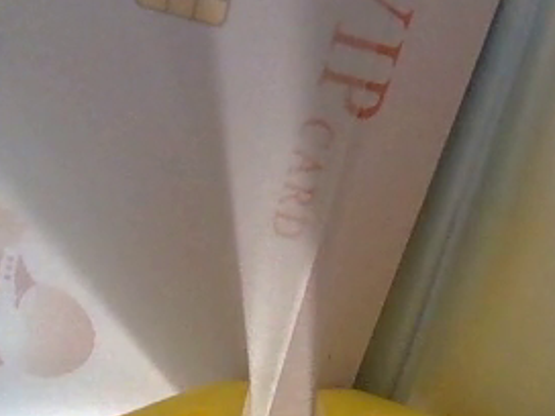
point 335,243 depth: 84 mm
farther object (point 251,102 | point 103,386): point 103,386
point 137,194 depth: 90 mm
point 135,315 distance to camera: 96 mm
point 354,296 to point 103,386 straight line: 35 mm
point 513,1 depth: 71 mm
